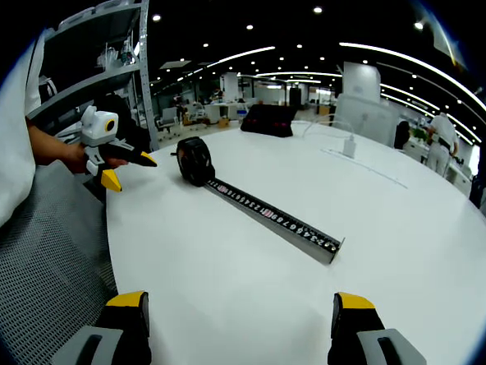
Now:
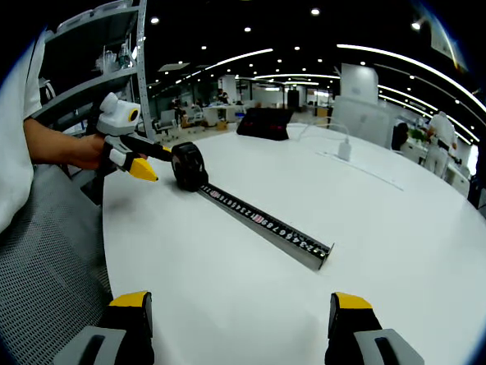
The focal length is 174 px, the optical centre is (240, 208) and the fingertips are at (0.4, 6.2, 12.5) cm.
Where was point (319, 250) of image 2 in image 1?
[330, 245]
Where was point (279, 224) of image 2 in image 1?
[289, 218]
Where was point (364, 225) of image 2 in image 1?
[371, 221]
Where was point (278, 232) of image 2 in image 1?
[289, 226]
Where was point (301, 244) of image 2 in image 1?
[312, 238]
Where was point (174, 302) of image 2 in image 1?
[174, 300]
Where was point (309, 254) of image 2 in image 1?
[320, 248]
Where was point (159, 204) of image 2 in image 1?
[164, 199]
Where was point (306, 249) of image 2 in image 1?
[317, 243]
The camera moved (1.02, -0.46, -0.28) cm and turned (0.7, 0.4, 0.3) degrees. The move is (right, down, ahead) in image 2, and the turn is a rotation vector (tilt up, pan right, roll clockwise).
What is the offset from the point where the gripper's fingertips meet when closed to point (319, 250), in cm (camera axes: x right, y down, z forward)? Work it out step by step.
Same point in image 1: (330, 245)
Lens distortion: too large to triangulate
Depth by eye: about 17.0 cm
Right of the camera: about 8.6 cm
Down from the camera: about 4.6 cm
From the fingertips = (right, down, depth) - fingertips = (8.6, 4.6, 17.0) - (0.4, 6.2, 12.5) = (8.2, -1.6, 4.5) cm
Between the fingers? no
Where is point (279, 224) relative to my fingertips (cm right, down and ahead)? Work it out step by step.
Same point in image 1: (289, 218)
Lens distortion: small
Without the rotation = (289, 218) rotated by (-0.7, -0.4, -0.3) degrees = (288, 220)
Parallax in x = 288 - 279 = 9 px, too small to triangulate
Depth by eye: about 21.0 cm
Right of the camera = (x - centre x) * depth / focal length = (279 - 240) * 21.0 / 174 = 4.7 cm
Down from the camera = (y - centre y) * depth / focal length = (224 - 208) * 21.0 / 174 = 1.9 cm
From the fingertips = (right, down, depth) - fingertips = (4.7, 1.9, 21.0) - (0.4, 6.2, 12.5) = (4.3, -4.3, 8.5) cm
Between the fingers? no
